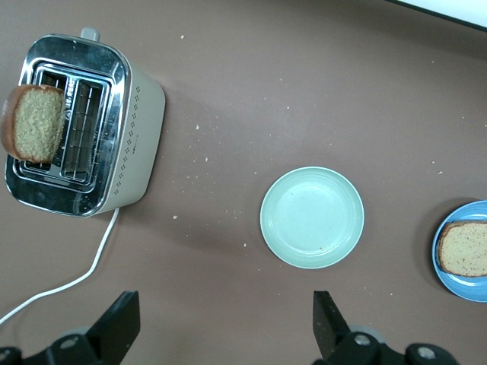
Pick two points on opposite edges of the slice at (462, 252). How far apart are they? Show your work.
Actual size ~ 10.5 cm
Opposite edges: (462, 221), (462, 275)
Size in pixels = 275 - 221 = 54 px
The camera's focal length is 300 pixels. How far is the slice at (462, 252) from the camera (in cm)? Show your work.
Distance = focal length * actual size / size in pixels = 300 * 10.5 / 54 = 58.3 cm
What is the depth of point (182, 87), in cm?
57.9
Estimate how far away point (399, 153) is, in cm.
57.6
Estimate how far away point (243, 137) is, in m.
0.583
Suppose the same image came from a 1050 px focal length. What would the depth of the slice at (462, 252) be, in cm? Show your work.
Distance = focal length * actual size / size in pixels = 1050 * 10.5 / 54 = 204.2 cm
